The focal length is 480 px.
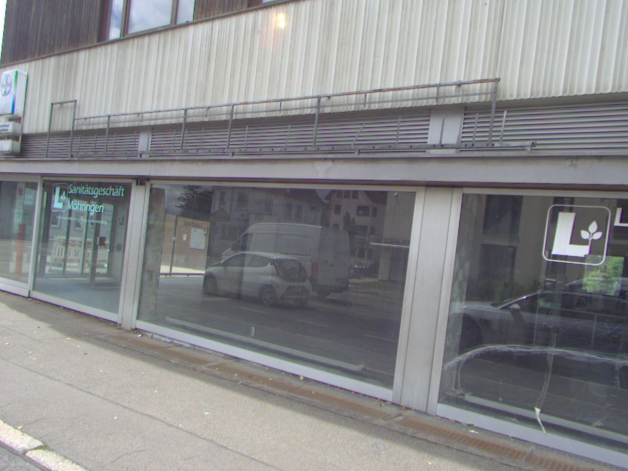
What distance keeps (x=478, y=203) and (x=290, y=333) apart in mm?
4153

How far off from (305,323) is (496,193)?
5.54m

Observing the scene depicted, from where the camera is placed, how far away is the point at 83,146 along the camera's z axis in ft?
28.3

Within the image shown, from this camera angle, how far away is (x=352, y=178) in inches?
204

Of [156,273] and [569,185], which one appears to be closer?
[569,185]

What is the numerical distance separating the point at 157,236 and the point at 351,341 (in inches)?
141

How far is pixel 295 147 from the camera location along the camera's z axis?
239 inches

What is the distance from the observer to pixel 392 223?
37.4ft

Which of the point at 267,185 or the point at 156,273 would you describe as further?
the point at 156,273

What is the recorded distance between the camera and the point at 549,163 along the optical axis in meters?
4.15

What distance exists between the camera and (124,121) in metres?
7.93

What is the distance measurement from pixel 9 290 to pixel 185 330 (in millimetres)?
4956

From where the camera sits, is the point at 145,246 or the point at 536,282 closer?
the point at 145,246

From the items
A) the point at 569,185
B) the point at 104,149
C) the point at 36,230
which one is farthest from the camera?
the point at 36,230

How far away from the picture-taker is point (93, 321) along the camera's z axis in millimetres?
8037

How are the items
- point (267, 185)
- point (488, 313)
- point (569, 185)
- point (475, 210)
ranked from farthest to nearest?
point (488, 313) → point (267, 185) → point (475, 210) → point (569, 185)

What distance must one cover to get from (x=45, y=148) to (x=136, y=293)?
12.4 feet

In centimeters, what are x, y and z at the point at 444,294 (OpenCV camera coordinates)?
(135, 59, 487)

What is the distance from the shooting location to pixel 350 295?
11.6 meters

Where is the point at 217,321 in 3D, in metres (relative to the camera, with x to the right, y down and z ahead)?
(-1.72, 1.49, 8.51)

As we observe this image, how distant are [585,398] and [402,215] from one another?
621 centimetres

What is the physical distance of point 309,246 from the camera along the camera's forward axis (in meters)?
12.0

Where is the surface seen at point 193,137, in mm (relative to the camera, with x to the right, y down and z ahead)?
(-1748, -1354, 7095)
